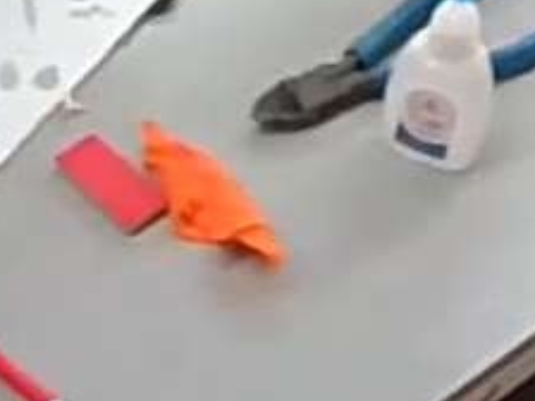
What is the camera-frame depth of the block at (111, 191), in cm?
50.7
